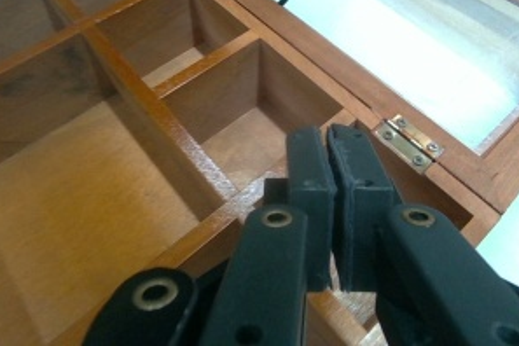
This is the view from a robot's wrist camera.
**Question:** If the wooden box at column 124, row 77 had to be moved to sit on the centre marker, should it go left or right?
A) right B) left
**Answer:** A

**Question:** If the brass hinge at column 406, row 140 were pushed to the left in the image, would it end up nearer the photo's centre?
A) no B) yes
**Answer:** B

**Question:** Right or left: which direction should I push the brass hinge to widen its gap from the photo's centre line?
A) left B) right
**Answer:** B

**Question:** Facing the lens head-on, would the wooden box at column 124, row 77 be off to your left or right?
A) right B) left
**Answer:** A

